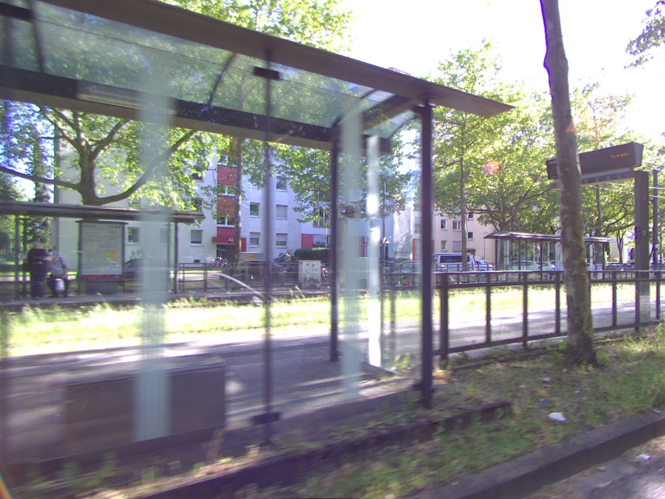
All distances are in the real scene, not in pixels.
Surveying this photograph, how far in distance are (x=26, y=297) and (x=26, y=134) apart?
13485mm

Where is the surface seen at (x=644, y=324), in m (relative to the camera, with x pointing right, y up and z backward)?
(5.02, -1.17, -6.69)

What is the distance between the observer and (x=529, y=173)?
36.0 m

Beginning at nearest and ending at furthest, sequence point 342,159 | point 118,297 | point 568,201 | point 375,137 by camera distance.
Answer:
point 342,159, point 375,137, point 568,201, point 118,297

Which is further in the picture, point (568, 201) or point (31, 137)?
point (31, 137)

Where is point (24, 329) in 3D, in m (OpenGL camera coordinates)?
(-5.22, -1.29, -6.82)

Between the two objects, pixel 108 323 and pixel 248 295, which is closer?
pixel 108 323

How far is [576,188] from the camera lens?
4.77 m

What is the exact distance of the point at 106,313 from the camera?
25.1 feet

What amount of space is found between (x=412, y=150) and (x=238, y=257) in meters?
12.6

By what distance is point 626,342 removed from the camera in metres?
5.74

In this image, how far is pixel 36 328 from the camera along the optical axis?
7.04m

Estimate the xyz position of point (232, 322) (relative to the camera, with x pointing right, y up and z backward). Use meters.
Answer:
(-2.02, -1.43, -8.24)

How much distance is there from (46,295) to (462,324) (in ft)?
33.5

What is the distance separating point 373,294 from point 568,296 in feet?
8.40

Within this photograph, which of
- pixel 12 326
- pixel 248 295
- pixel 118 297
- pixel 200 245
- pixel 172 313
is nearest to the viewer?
pixel 12 326

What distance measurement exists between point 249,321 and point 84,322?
2.96 m

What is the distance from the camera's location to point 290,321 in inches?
341

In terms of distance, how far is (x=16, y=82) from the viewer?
6.33 feet

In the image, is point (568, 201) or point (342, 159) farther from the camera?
point (568, 201)

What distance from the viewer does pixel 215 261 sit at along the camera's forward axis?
1323 inches

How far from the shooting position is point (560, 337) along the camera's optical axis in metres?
5.27

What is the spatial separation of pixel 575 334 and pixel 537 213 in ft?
164
